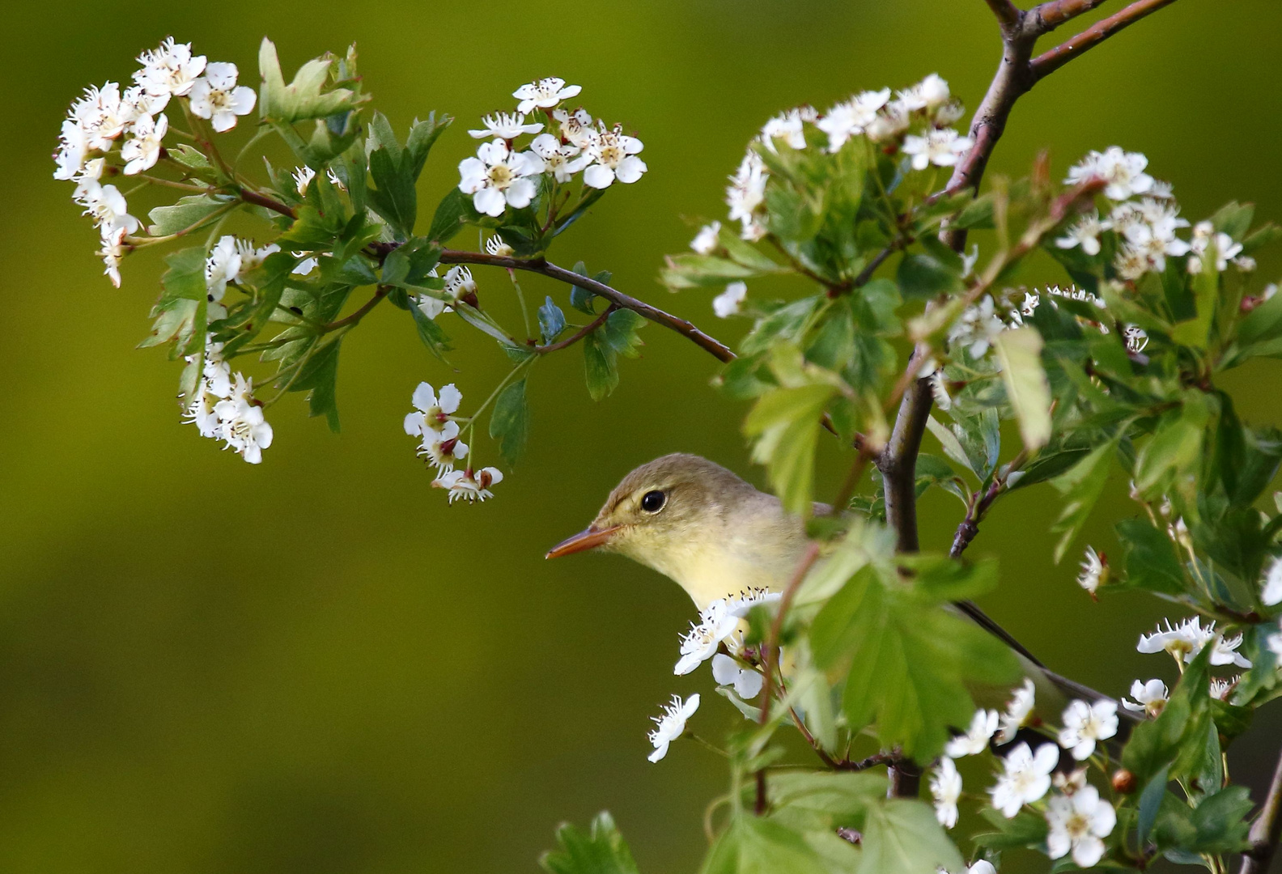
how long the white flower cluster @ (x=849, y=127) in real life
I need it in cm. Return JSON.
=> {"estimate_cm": 4.9}
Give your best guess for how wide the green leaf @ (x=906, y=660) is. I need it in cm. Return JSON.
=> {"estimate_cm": 2.8}
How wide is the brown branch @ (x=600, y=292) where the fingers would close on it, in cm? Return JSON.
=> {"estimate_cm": 0.3}
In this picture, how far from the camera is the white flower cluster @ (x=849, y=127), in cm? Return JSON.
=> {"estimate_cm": 30.6}
